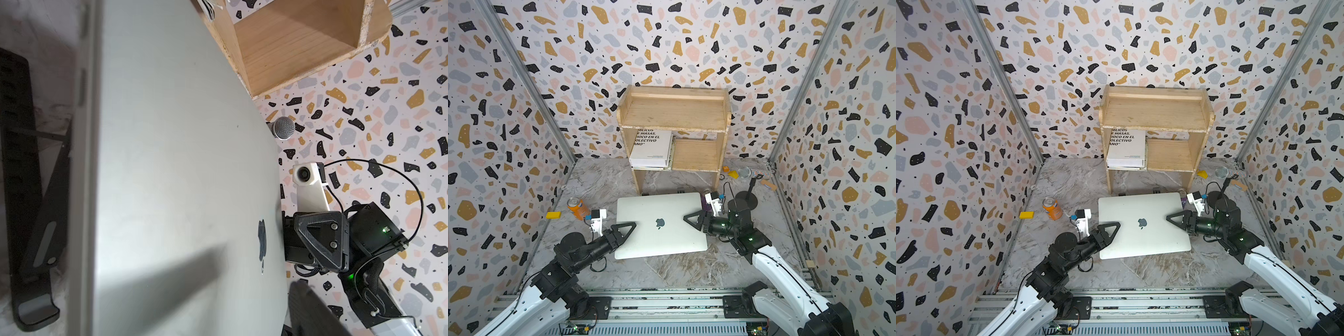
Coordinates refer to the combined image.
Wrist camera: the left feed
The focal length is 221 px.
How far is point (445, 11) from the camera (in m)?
0.674
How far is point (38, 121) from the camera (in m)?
0.264
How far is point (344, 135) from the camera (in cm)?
75.0
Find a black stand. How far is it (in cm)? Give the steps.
Position in the image: (21, 183)
Edges: (31, 92), (48, 324)
Size in the image = sqrt((48 - 31)**2 + (324 - 92)**2) = 233 px
Real size ~ 23.5 cm
Depth = focal length * real size / size in the image = 221 * 23.5 / 233 = 22.3 cm
